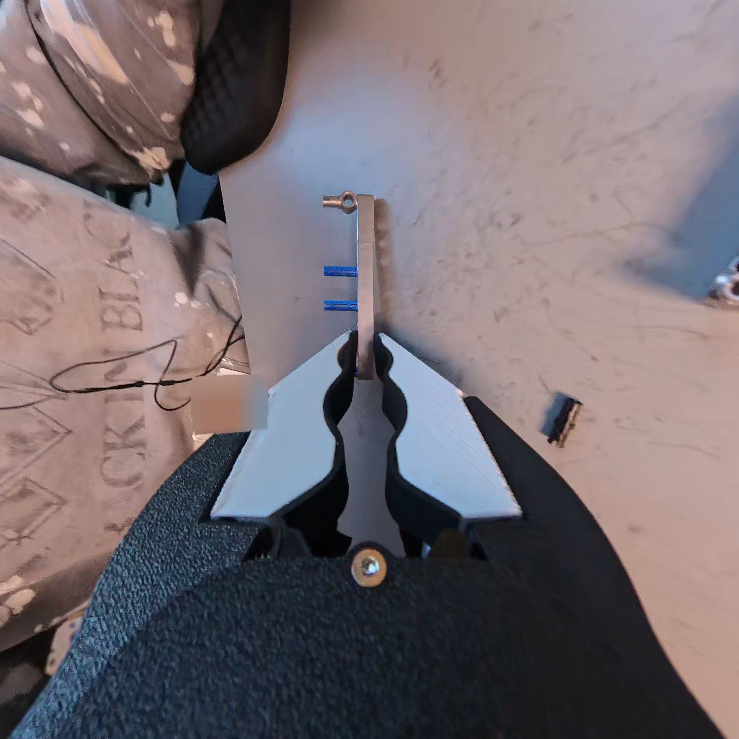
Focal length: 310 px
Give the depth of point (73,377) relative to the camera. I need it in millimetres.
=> approx. 218 mm
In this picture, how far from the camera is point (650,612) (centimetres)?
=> approx. 9.0 cm
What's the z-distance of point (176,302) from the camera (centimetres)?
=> approx. 25.8 cm
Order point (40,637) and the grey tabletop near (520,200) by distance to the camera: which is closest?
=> the grey tabletop near (520,200)
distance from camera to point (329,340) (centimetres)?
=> approx. 18.7 cm
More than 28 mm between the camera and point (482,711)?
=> yes
